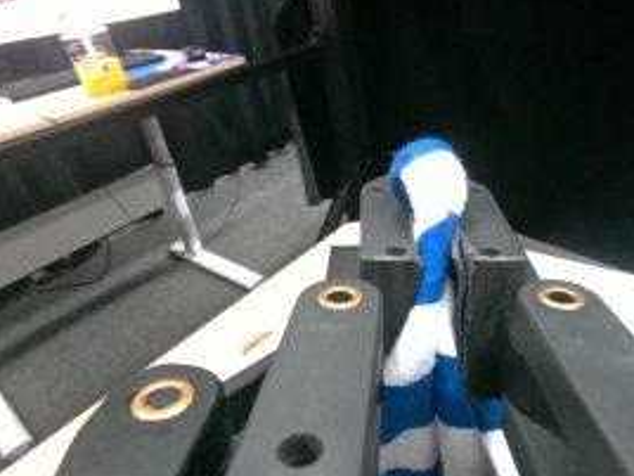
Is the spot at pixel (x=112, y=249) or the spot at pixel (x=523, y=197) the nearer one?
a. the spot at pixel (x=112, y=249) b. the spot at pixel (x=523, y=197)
b. the spot at pixel (x=523, y=197)
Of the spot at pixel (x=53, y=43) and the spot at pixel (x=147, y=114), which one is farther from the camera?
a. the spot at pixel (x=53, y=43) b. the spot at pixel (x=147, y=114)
a. the spot at pixel (x=53, y=43)
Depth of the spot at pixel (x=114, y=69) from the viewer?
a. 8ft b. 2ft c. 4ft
c. 4ft
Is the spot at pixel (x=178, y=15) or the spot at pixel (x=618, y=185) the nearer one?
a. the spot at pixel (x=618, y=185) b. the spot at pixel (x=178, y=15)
a. the spot at pixel (x=618, y=185)
